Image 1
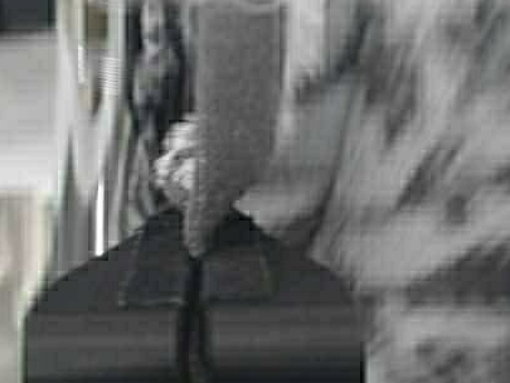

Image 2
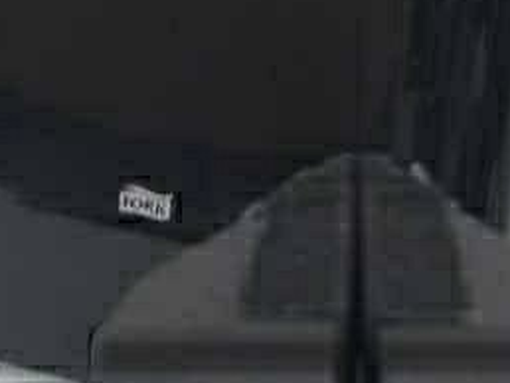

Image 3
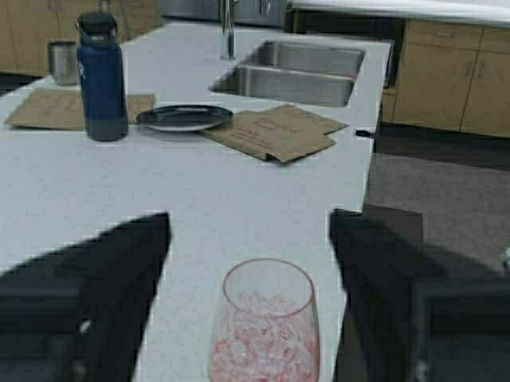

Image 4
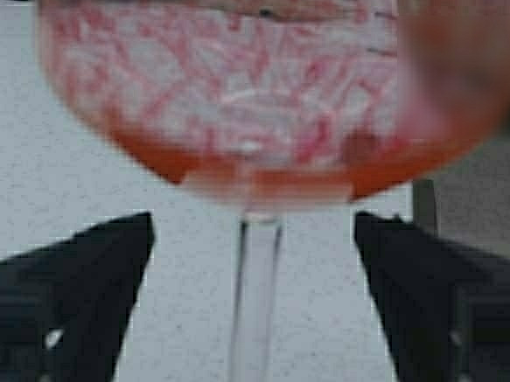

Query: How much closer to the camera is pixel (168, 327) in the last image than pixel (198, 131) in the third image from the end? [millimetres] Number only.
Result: 310
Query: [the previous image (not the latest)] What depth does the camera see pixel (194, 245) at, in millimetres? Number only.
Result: 771
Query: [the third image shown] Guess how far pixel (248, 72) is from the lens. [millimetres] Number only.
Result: 1643
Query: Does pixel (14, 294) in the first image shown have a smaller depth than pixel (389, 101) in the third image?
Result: yes
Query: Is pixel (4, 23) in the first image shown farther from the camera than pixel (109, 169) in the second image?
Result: no
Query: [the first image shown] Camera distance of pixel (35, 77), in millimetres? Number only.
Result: 547
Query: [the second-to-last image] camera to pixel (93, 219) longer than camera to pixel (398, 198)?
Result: no
